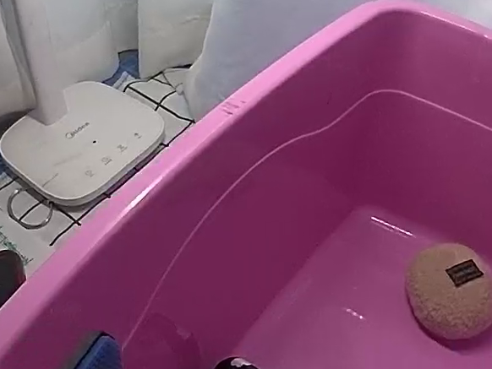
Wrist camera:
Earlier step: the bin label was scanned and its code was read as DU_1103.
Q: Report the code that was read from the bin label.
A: The code read from the bin label was DU_1103.
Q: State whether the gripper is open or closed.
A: The gripper looks open, with its tips apart at the bottom of the view.
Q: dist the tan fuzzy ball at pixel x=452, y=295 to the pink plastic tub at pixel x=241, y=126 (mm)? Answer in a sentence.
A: Measured point to point, the tan fuzzy ball at pixel x=452, y=295 and the pink plastic tub at pixel x=241, y=126 are 198 mm apart.
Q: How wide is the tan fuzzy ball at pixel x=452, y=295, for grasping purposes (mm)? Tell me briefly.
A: The tan fuzzy ball at pixel x=452, y=295 measures 62 mm across.
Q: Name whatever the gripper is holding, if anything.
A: Nothing that can be seen
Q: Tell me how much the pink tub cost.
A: I can't tell what the pink tub cost from a photo.
